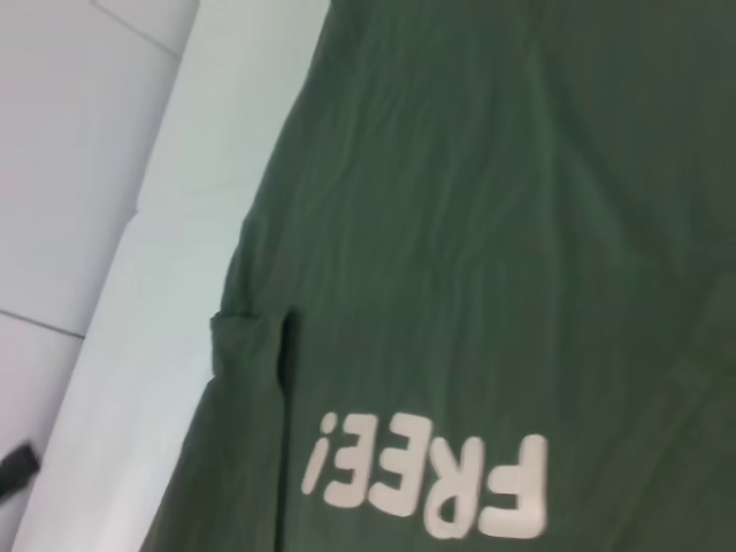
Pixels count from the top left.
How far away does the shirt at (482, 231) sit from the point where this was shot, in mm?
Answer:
403 millimetres
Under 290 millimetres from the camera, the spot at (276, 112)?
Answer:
no
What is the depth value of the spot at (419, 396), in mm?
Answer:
393 millimetres
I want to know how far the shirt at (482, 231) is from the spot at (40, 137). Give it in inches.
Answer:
24.8 inches
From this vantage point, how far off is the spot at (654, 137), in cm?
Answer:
34.2 centimetres
